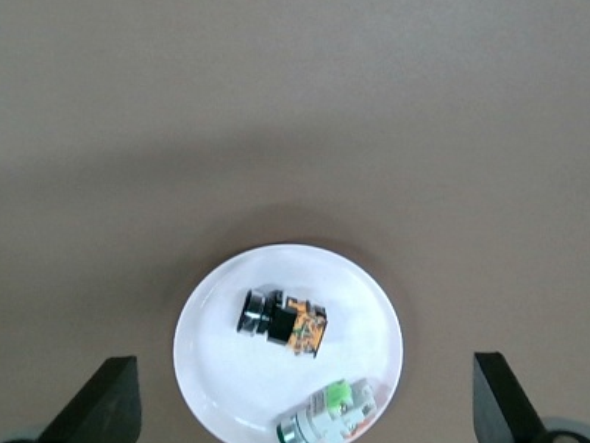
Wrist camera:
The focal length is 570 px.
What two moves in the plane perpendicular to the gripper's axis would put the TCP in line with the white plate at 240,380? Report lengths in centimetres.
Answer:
left by 7.2 centimetres, down by 16.1 centimetres
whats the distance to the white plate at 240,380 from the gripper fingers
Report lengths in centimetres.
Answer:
approx. 34.3 centimetres
